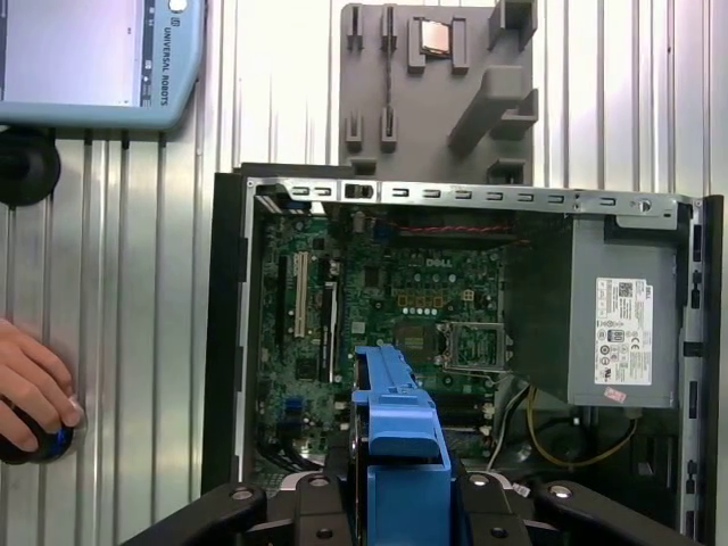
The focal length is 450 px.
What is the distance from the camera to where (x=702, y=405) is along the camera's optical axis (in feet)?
1.04

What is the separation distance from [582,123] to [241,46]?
15.14 inches

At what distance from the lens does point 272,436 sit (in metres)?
0.45

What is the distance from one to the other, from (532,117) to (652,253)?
18.7 cm

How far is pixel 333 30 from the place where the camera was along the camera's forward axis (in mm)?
491

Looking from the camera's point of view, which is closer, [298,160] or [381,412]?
[381,412]

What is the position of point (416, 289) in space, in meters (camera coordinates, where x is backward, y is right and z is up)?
(-0.466, 0.057, -0.012)

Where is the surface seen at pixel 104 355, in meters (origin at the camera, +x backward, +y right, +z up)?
(-0.479, -0.275, -0.083)

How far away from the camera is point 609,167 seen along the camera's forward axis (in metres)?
0.49

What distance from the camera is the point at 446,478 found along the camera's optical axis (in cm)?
11.7

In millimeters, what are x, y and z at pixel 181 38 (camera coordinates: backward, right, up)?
(-453, -182, 243)

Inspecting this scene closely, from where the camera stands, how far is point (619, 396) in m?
0.33

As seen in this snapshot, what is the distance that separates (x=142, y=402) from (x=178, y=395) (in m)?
0.04

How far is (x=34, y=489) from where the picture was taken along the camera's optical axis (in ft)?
1.55

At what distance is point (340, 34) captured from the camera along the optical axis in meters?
0.48

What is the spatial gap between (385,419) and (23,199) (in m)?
0.52

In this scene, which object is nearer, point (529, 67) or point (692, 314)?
point (692, 314)

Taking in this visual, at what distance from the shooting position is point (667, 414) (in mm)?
333

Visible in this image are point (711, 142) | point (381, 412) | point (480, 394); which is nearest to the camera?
point (381, 412)

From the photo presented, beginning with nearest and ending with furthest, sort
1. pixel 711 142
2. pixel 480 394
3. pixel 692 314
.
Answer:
pixel 692 314 < pixel 480 394 < pixel 711 142

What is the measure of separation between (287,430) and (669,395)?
0.33 meters

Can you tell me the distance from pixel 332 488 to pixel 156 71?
0.47 meters

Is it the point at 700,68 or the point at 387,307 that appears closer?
the point at 387,307
